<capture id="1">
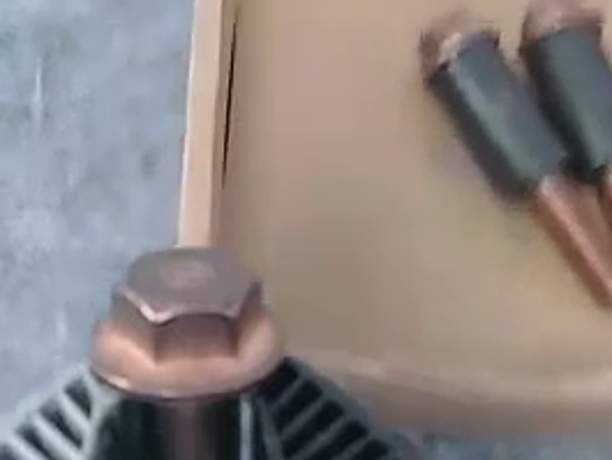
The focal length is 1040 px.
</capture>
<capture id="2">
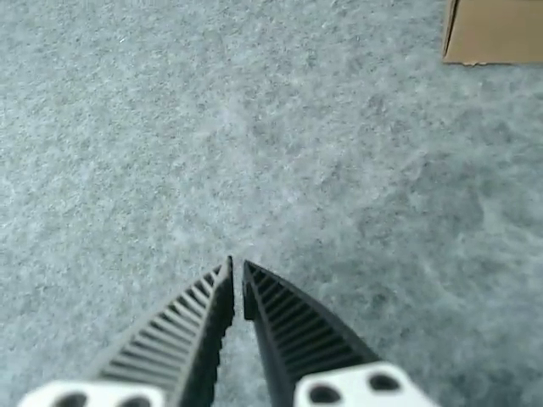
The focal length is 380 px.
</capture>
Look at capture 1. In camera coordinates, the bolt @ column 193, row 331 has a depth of 0.11 m.
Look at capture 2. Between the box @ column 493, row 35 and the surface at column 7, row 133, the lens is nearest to the box @ column 493, row 35.
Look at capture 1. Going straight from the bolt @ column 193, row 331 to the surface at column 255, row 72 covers 0.15 m.
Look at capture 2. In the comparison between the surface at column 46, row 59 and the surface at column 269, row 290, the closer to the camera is the surface at column 269, row 290.
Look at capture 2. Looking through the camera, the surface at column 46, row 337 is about 0.20 m away.
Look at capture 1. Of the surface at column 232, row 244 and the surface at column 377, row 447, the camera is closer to the surface at column 377, row 447.
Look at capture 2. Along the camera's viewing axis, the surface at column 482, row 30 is 0.18 m out.
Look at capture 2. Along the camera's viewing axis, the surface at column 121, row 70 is 0.26 m out.
